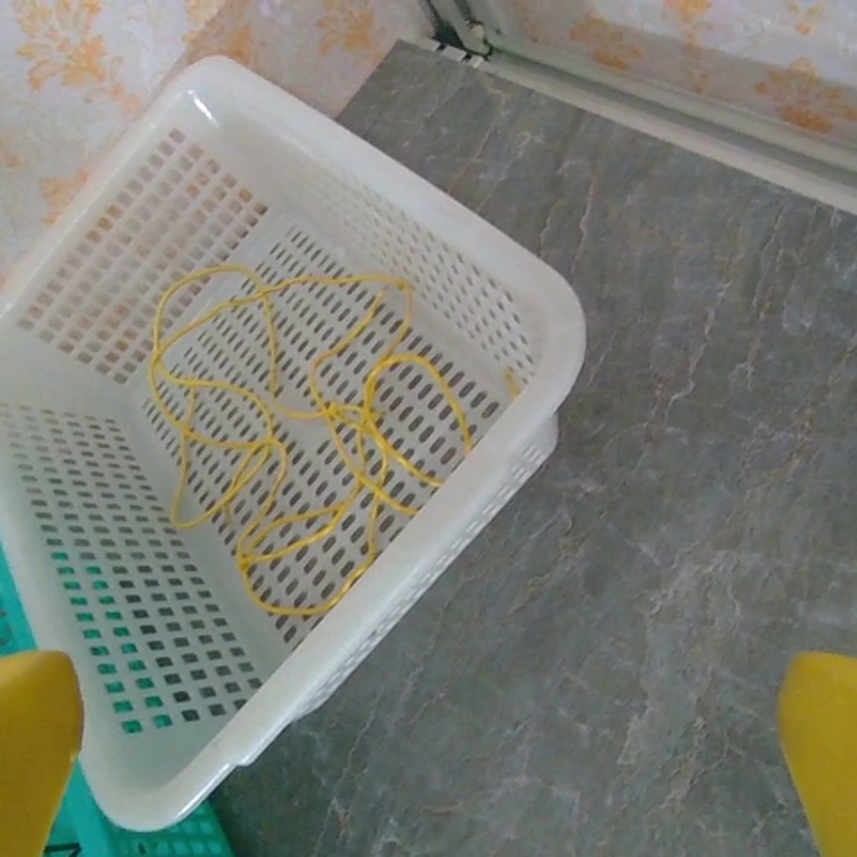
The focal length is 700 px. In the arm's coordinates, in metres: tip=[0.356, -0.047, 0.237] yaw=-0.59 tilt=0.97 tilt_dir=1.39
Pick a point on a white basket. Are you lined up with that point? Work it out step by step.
White basket: pixel (232, 174)
Spot straight below the gripper: (719, 706)
Offset right in the picture ≈ -0.241 m
Offset up in the picture ≈ 0.328 m
Picture right, in the arm's axes = (cos(yaw), sin(yaw)) = (cos(-0.59), sin(-0.59)) = (0.831, -0.556)
Picture up, in the arm's axes = (-sin(yaw), cos(yaw)) = (0.556, 0.831)
Move = offset right × picture right + offset up × picture up = -0.241 × (0.831, -0.556) + 0.328 × (0.556, 0.831) = (-0.018, 0.407) m
Goal = tip + move = (0.356, -0.047) + (-0.018, 0.407) = (0.338, 0.360) m
Distance to move = √((-0.018)² + 0.407²) = 0.407 m
Lined up (within 0.02 m)? 0.407 ≥ 0.02, so no
